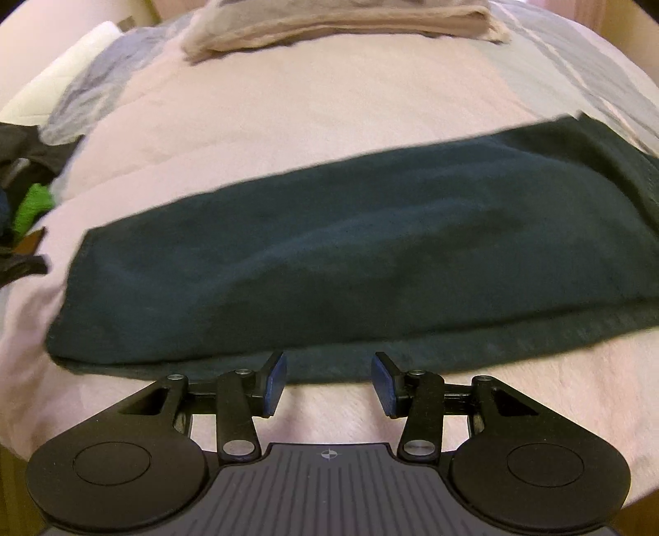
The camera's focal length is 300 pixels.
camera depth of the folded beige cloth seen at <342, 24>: 46.3 centimeters.
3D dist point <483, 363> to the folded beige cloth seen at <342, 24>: 64.7 centimeters.
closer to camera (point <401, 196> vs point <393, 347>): Point <393, 347>.
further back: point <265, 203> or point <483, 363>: Point <265, 203>.
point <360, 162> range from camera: 24.7 centimeters.
